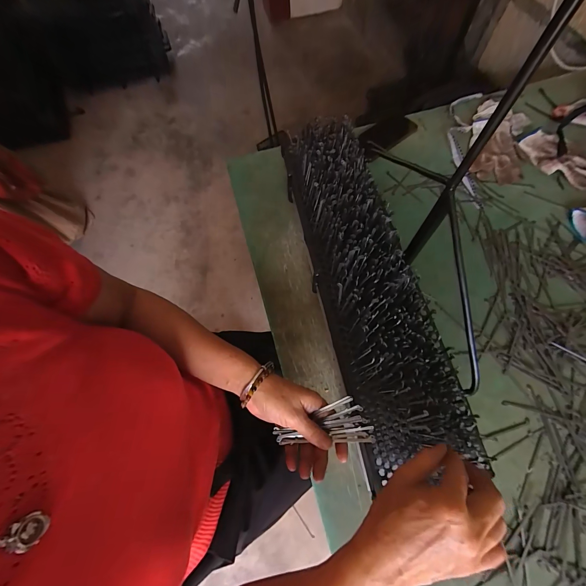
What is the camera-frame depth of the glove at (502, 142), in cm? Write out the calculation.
Edge pixels: (498, 101), (498, 184)
Actual size across the view ≈ 18.9 cm
Apparent size = 184 - 101 = 83 px
Focal length ≈ 270 px
Distance from the camera = focal length × actual size / apparent size = 270 × 18.9 / 83 = 61.5 cm
